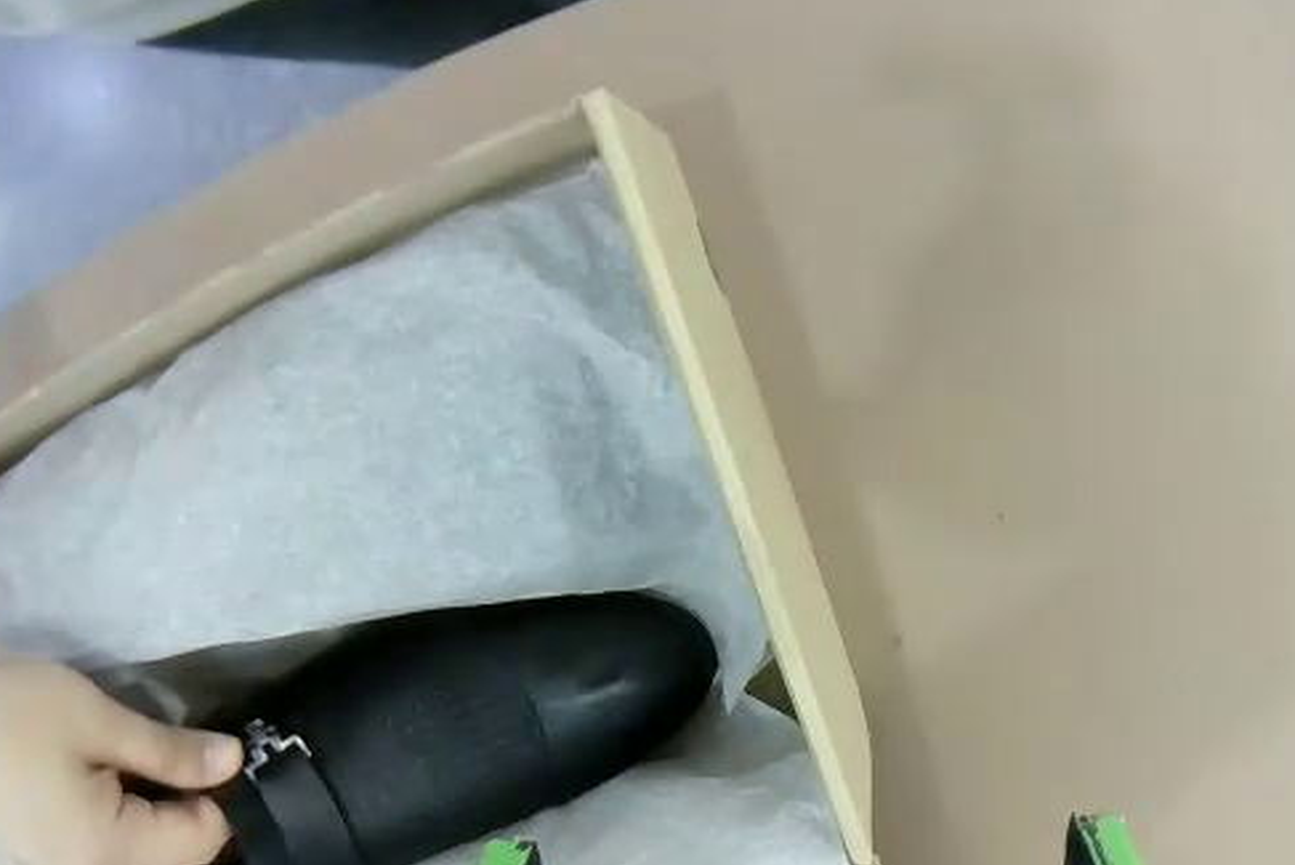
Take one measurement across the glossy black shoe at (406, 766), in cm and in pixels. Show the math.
Real span ≈ 7.3 cm
Endpoints: (351, 639), (443, 851)
Span in pixels = √((443 - 351)² + (851 - 639)²) = 231 px
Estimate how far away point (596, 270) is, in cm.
24.7
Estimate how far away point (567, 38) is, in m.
0.30
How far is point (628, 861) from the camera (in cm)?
26.8
